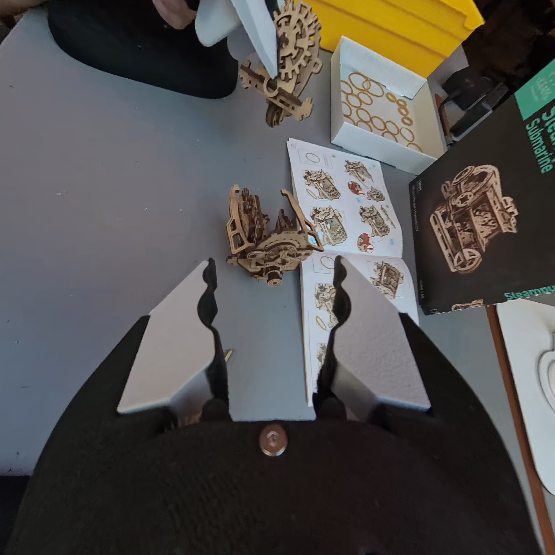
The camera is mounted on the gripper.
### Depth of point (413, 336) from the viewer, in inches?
Close to 3.1 inches.

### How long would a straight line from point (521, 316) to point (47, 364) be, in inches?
Close to 20.6 inches.

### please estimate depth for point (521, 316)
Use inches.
Around 12.8 inches.

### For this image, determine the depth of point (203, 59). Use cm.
The camera is 26.6 centimeters from point (203, 59).

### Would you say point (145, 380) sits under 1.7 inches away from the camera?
no

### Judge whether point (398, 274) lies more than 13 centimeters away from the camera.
yes

